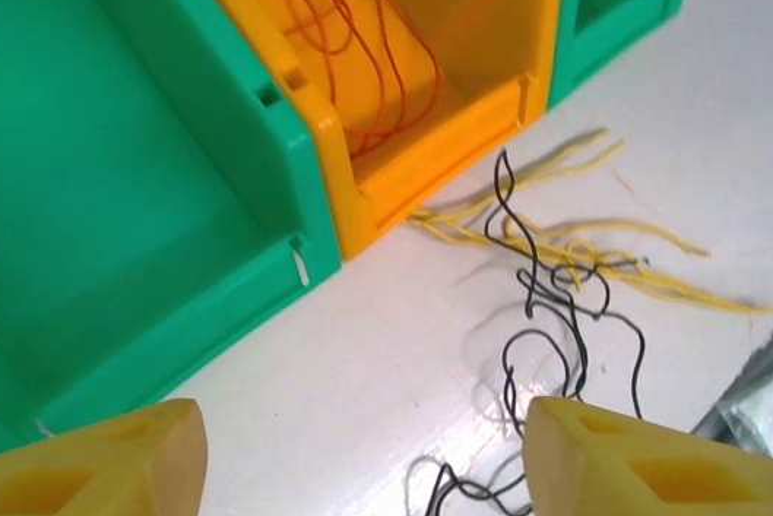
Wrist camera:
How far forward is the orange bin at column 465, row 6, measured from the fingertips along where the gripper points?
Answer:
Close to 19.4 cm.
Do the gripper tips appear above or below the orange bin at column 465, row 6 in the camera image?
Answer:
In the camera image, the gripper tips are below the orange bin at column 465, row 6.
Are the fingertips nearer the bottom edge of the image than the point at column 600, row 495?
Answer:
No.
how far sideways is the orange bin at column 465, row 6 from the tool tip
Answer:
It's 4.5 cm to the right.
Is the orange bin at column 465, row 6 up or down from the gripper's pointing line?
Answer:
It's up in the gripper's frame.
